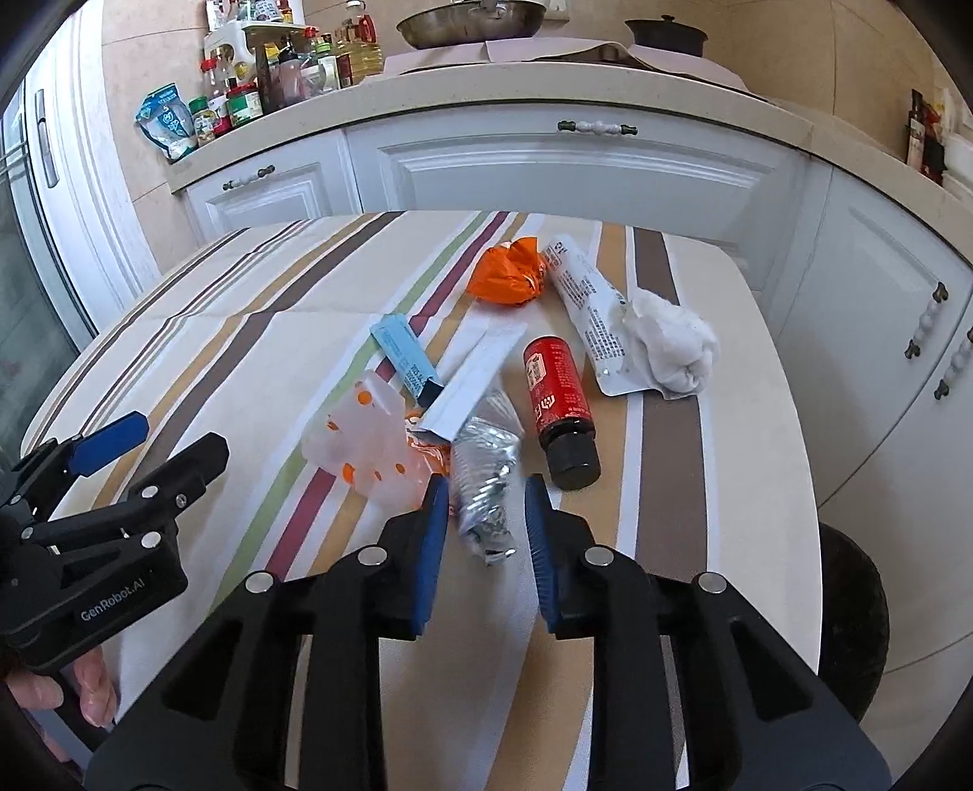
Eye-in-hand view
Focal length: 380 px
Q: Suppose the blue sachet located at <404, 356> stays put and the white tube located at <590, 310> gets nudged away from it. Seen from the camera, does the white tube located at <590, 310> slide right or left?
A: right
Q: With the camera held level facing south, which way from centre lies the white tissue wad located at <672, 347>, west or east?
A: west
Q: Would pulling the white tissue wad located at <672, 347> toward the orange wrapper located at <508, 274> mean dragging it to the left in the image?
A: yes
